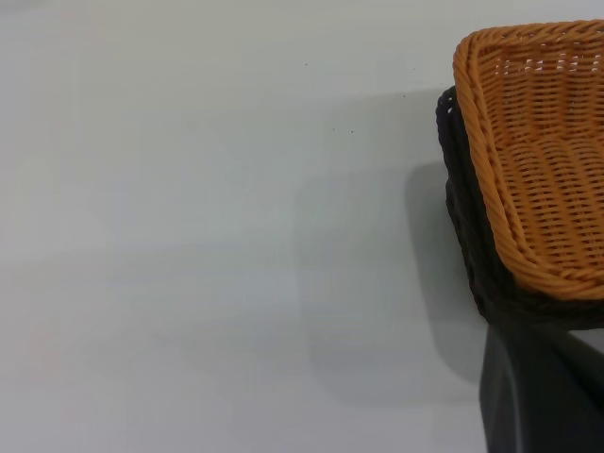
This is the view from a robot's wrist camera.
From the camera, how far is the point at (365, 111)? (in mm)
463 millimeters
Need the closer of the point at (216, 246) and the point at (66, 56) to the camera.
the point at (216, 246)
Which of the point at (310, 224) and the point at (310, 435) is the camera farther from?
the point at (310, 224)
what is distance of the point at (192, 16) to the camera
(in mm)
539 millimeters
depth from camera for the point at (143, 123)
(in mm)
474 millimeters
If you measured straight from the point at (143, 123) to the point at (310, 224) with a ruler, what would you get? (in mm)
171 millimeters
